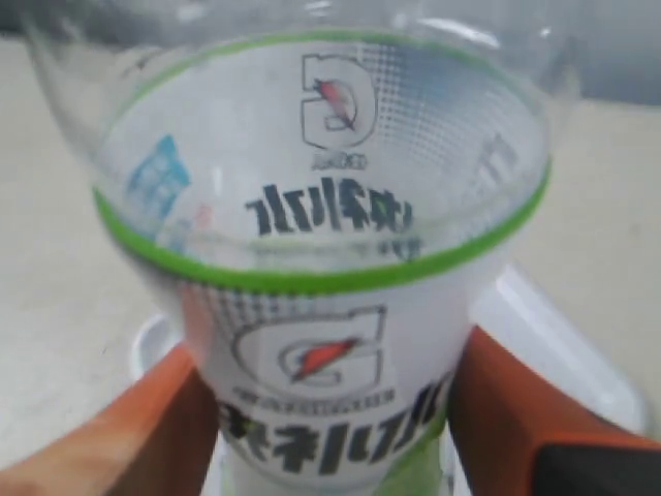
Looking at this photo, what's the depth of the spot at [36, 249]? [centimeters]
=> 40.7
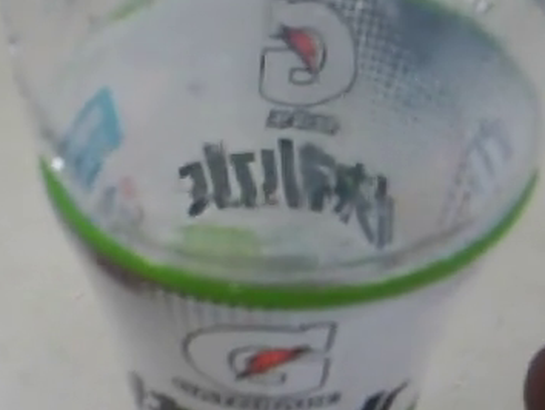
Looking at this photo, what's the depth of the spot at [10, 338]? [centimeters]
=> 23.6
